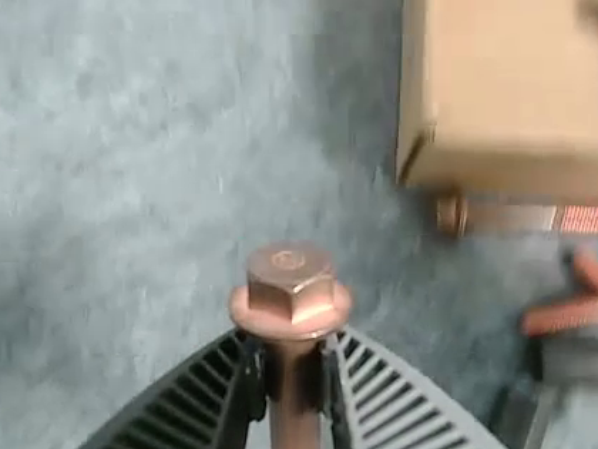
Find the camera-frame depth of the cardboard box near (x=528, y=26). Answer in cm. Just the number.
26.2
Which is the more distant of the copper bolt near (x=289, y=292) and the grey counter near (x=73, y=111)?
grey counter
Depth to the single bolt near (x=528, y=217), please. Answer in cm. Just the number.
23.7
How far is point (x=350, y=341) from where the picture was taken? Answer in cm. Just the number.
11.9
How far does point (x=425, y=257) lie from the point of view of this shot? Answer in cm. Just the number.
23.9
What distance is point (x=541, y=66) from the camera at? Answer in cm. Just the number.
25.7
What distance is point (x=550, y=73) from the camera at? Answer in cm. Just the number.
25.6
